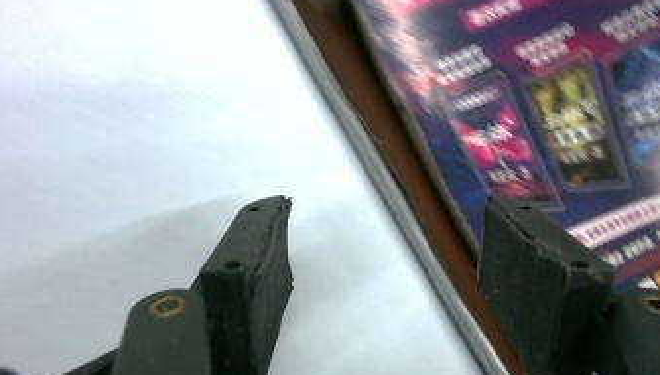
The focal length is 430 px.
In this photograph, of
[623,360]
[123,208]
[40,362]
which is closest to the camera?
[623,360]

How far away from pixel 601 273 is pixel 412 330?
0.081 metres

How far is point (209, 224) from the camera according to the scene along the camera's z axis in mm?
123

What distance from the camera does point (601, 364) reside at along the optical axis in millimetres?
66

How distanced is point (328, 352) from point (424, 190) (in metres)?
0.079

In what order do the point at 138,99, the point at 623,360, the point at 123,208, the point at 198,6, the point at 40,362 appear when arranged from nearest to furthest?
the point at 623,360, the point at 40,362, the point at 123,208, the point at 138,99, the point at 198,6

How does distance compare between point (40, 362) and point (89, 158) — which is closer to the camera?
point (40, 362)

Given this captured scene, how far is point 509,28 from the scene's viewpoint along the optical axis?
0.624 feet

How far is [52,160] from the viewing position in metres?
0.111

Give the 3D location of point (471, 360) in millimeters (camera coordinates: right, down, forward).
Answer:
(49, 60, 144)

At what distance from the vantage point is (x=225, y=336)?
0.070 meters

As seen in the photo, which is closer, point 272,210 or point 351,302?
point 272,210

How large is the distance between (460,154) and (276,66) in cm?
8.6

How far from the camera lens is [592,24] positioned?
0.190 m

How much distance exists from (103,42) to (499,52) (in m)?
0.157

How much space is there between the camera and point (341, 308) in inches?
5.10

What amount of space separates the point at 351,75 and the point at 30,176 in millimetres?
124

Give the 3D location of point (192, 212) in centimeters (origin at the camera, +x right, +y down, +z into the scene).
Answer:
(-3.9, 0.7, 12.2)

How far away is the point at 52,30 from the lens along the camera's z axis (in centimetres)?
13.1

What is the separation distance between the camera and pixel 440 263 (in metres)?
0.151

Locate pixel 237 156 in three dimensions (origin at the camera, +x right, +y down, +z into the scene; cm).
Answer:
(-3.0, -1.0, 14.1)

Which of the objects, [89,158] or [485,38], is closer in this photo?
[89,158]

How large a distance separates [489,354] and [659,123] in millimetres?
139
